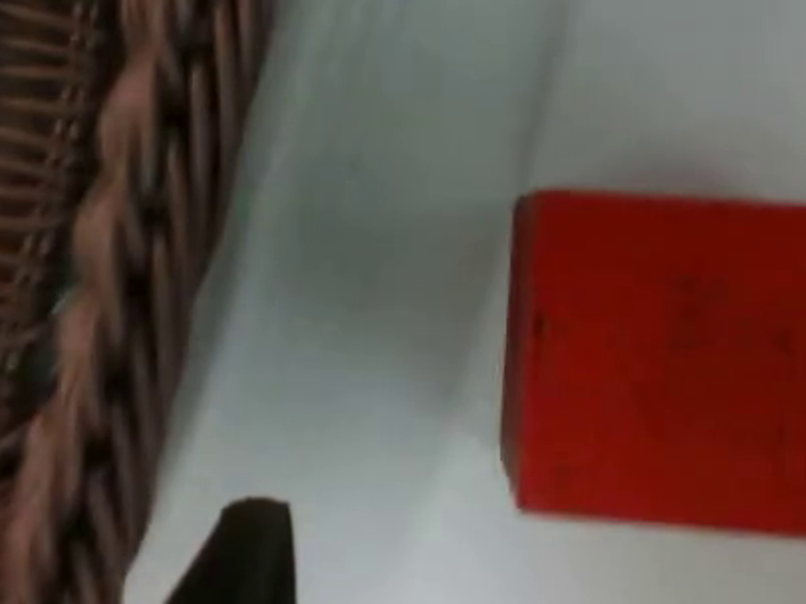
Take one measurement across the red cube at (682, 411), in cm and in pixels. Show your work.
Real size ≈ 4.8 cm
Edges: (675, 525), (697, 200)
Size in the image = √((697 - 675)² + (525 - 200)²) = 326 px
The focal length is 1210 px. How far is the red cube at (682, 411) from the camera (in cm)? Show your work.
Depth = focal length · real size / size in the image = 1210 · 4.8 / 326 = 17.8 cm
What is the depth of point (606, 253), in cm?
18.0
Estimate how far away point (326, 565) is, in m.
0.229
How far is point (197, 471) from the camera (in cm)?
23.1
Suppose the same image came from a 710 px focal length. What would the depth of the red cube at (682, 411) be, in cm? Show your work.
Depth = focal length · real size / size in the image = 710 · 4.8 / 326 = 10.5 cm
